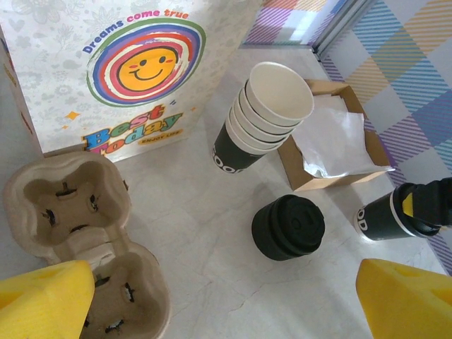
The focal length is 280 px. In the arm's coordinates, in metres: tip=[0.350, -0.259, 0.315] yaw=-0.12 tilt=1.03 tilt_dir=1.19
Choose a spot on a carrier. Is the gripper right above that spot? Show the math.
Carrier: at (63, 205)
Going straight down, the gripper lands at: (131, 312)
Offset right in the image ≈ -0.092 m
Offset up in the image ≈ 0.109 m
Image right, in the arm's axes = (cos(yaw), sin(yaw)) = (cos(-0.12), sin(-0.12)) = (0.993, -0.120)
Image up, in the arm's axes = (-sin(yaw), cos(yaw)) = (0.120, 0.993)
Move = offset right × image right + offset up × image up = -0.092 × (0.993, -0.120) + 0.109 × (0.120, 0.993) = (-0.078, 0.119) m
Target = tip + move = (0.350, -0.259) + (-0.078, 0.119) = (0.272, -0.140) m
Distance to move = √((-0.078)² + 0.119²) = 0.142 m
Lined up (within 0.02 m)? 0.142 ≥ 0.02, so no
